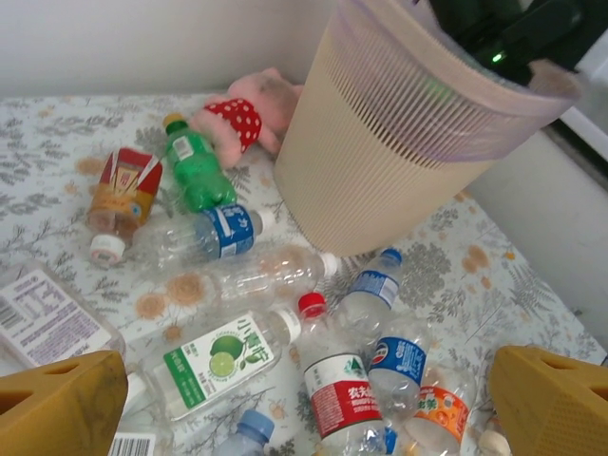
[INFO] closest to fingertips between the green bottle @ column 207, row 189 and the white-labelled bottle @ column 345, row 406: the white-labelled bottle
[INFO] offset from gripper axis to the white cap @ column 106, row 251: left: 19.4 centimetres; down: 10.6 centimetres
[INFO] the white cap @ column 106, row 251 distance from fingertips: 33.3 centimetres
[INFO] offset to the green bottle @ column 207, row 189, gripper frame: left: 11.5 centimetres; down: 7.7 centimetres; forward: 34.9 centimetres
